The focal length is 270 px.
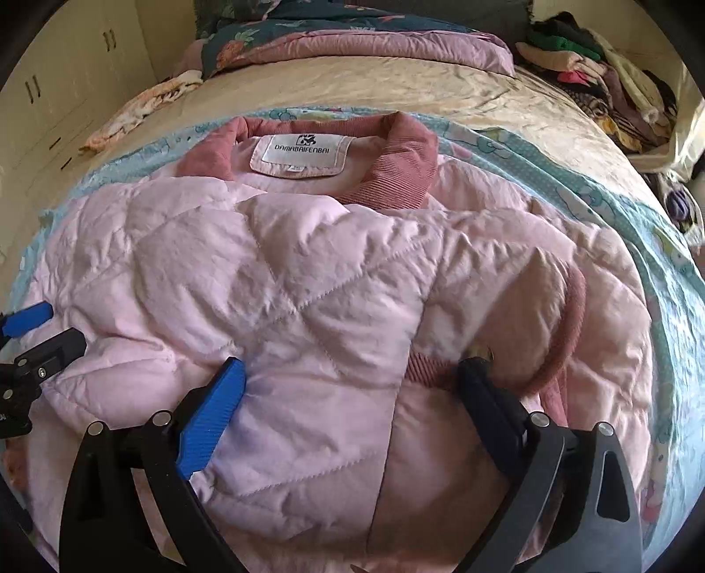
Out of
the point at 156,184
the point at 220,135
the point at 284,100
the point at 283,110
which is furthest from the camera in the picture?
the point at 284,100

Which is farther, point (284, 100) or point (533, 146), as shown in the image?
point (284, 100)

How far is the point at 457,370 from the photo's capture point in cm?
8.9

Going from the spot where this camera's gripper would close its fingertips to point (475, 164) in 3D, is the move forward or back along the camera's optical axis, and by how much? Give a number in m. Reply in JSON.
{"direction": "forward", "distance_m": 0.107}

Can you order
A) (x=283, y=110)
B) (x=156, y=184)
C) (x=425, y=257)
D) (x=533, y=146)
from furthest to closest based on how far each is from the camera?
(x=283, y=110), (x=533, y=146), (x=156, y=184), (x=425, y=257)

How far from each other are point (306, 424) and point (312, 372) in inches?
0.70

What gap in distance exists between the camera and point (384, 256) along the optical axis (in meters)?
0.10

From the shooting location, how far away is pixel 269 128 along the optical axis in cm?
24.2

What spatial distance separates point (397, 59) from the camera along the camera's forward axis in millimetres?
601

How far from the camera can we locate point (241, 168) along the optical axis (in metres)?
0.21

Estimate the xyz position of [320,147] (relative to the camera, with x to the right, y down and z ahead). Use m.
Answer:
(-0.027, -0.125, 0.215)

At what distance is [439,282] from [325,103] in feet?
1.26

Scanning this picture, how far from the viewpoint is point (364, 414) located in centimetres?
8.0

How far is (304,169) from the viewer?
0.677 feet

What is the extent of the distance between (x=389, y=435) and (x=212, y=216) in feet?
0.36

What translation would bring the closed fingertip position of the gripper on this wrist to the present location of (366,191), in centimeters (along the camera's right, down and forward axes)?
(0.9, -9.8, 3.2)

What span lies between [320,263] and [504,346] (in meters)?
0.07

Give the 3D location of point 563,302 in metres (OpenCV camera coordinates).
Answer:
(0.083, 0.005, 0.082)

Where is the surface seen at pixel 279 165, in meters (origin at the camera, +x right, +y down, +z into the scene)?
(-0.061, -0.106, 0.210)

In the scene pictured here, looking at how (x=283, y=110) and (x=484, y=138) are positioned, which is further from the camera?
(x=283, y=110)

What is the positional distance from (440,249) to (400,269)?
0.064ft

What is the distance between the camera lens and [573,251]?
109 mm

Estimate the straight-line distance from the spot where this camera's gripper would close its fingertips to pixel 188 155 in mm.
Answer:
242

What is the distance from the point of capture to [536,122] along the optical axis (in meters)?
0.35

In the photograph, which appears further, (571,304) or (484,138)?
(484,138)

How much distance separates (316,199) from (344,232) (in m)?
0.02

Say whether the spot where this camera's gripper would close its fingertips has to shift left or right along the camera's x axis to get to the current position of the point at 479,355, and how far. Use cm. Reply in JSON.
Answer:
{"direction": "right", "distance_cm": 4.6}
